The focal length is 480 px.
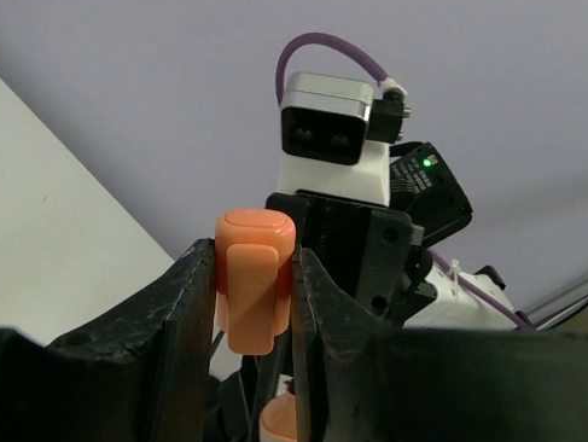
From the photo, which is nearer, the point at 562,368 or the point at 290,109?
the point at 562,368

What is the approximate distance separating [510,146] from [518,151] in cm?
1.4

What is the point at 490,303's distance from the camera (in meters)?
0.458

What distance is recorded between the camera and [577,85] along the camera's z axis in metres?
0.629

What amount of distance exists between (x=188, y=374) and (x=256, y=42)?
678 millimetres

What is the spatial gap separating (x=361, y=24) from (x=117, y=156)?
456 mm

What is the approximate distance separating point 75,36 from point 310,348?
2.702 feet

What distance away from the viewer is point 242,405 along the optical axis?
53.9 cm

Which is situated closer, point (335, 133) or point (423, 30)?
point (335, 133)

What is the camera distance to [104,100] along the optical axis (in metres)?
0.773

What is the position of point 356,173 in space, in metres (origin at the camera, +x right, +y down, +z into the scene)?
(0.032, -0.025, 0.247)

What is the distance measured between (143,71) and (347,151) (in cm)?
61.1

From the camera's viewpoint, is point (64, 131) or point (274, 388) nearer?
point (274, 388)

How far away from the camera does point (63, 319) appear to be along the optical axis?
22.54 inches

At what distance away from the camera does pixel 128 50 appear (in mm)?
737

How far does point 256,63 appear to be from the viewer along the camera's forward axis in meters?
0.712

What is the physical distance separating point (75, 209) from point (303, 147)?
567 mm

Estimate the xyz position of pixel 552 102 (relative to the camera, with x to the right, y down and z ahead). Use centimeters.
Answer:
(34.8, -16.0, 64.3)

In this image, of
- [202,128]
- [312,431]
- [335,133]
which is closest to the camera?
[312,431]

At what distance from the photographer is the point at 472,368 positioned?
0.034 m

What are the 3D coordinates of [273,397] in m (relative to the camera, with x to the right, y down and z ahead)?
(-0.009, 0.074, 0.202)

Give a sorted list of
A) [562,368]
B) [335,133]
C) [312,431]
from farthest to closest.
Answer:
[335,133] → [312,431] → [562,368]

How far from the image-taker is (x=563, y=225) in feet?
2.297
